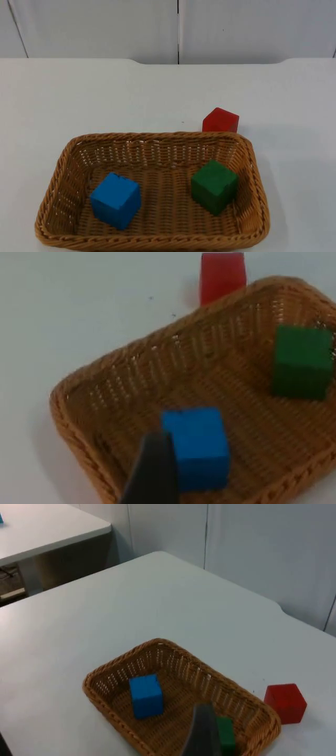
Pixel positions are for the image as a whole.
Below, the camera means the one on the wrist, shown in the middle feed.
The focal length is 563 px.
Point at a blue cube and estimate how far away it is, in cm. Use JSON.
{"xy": [196, 446], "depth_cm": 45.3}
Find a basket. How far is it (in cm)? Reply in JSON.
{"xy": [125, 358], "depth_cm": 52.8}
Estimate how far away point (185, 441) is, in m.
0.457
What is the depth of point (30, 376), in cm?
60.0
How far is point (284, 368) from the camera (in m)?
0.515
